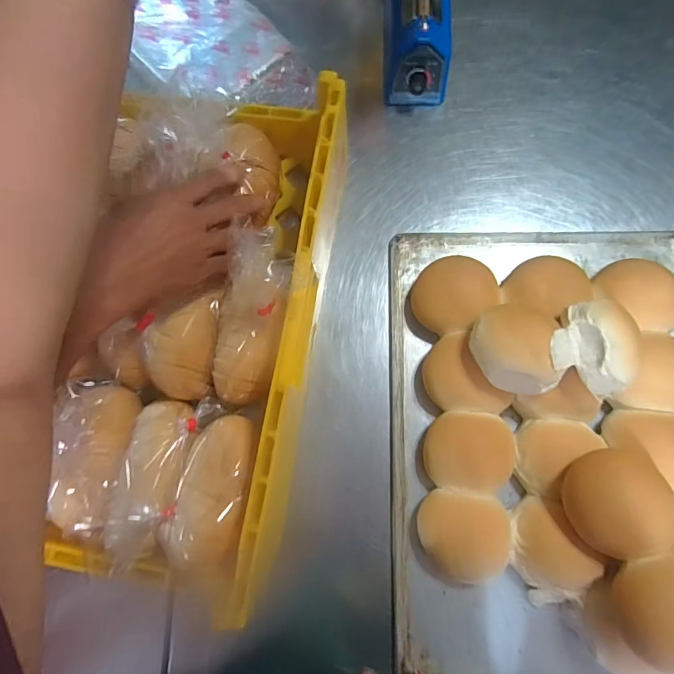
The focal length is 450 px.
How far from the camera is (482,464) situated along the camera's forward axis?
16.29 inches

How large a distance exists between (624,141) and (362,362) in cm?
40.5

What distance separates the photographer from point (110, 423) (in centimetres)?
41.2

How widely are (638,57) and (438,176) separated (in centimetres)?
28.5

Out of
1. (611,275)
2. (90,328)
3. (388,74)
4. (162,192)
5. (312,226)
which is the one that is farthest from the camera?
(388,74)

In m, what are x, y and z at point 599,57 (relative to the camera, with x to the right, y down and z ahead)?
(0.317, -0.338, 0.540)

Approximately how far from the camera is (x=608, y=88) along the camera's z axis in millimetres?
535

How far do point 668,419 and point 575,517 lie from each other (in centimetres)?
13.0

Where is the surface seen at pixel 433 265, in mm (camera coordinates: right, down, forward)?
(105, -79, 490)

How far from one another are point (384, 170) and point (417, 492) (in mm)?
375

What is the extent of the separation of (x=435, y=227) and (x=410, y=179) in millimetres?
73

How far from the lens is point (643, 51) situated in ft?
1.780

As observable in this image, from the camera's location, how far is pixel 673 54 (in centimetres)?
53.6

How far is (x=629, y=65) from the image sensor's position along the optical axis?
53.8cm

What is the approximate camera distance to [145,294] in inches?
13.92

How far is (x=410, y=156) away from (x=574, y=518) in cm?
42.5

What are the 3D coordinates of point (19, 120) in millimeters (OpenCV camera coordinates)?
(-121, -82, 170)

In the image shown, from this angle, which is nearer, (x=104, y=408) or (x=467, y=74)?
(x=104, y=408)

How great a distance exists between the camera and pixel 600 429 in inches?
17.83

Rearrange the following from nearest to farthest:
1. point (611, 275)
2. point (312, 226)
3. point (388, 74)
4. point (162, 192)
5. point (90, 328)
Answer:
1. point (90, 328)
2. point (162, 192)
3. point (312, 226)
4. point (611, 275)
5. point (388, 74)

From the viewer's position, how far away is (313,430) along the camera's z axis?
478 mm

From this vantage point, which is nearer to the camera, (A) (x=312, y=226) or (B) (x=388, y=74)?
(A) (x=312, y=226)

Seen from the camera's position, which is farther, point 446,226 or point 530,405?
point 446,226
